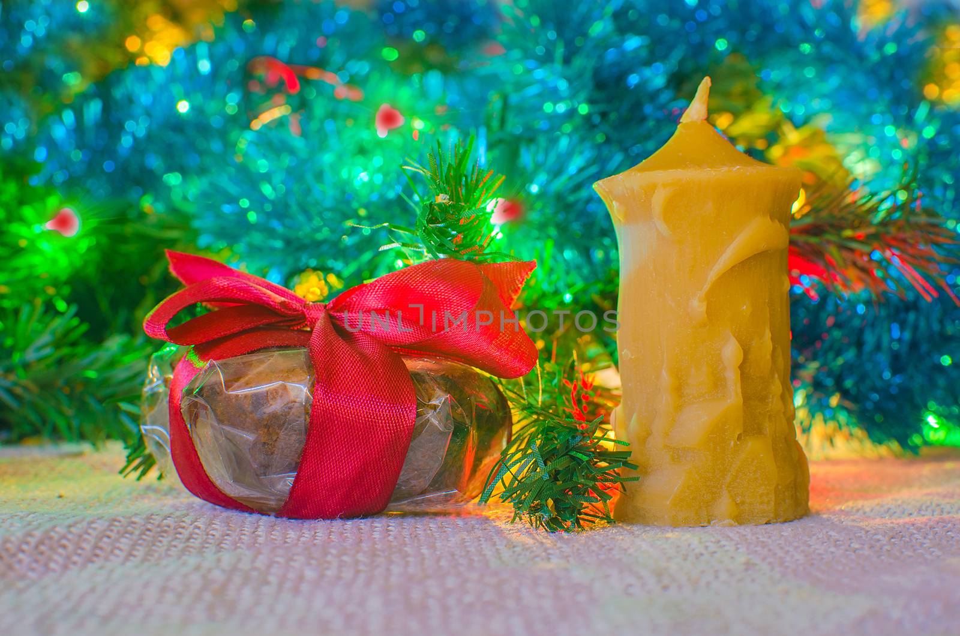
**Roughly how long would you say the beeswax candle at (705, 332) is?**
106 mm

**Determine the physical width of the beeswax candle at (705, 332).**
42 mm

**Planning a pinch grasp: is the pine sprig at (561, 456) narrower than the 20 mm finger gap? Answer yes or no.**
no

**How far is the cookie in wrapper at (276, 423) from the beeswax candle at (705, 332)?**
107 mm

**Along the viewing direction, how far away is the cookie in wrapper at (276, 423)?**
300 mm

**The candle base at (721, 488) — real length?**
48 mm

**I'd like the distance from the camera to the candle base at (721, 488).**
304 mm

